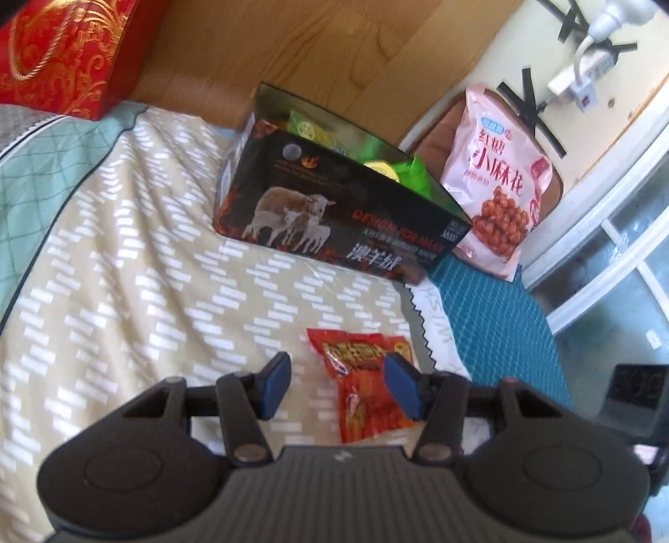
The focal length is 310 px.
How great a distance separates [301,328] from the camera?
0.19 meters

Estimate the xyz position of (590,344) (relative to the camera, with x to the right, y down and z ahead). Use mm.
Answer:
(494, 115, 467)

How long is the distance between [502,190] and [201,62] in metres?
0.41

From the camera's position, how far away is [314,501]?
4.6cm

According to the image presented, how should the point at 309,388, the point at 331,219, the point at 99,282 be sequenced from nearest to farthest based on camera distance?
the point at 99,282 < the point at 309,388 < the point at 331,219

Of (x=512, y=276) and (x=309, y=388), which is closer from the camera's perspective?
(x=309, y=388)

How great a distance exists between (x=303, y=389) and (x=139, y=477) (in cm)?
12.0

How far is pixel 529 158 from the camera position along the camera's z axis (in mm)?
390

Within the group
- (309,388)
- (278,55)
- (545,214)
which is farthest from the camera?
(545,214)

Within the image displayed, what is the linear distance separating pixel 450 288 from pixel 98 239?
1.047ft

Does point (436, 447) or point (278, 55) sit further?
point (278, 55)

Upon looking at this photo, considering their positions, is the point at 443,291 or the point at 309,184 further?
the point at 443,291

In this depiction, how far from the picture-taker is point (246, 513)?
41mm

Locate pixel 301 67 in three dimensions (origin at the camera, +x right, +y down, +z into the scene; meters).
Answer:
(-0.048, -0.261, 0.301)

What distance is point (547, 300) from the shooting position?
59.9cm

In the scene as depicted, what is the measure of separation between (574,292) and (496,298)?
1.105 feet

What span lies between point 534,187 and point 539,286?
319 millimetres

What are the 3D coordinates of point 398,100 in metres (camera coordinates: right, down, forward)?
(0.073, -0.244, 0.350)

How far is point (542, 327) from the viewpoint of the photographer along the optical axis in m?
0.43

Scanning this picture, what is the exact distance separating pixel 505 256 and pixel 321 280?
1.003 ft

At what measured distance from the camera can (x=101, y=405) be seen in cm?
9.4

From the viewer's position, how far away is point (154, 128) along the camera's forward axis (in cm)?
21.9

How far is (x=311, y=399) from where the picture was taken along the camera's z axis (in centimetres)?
16.0
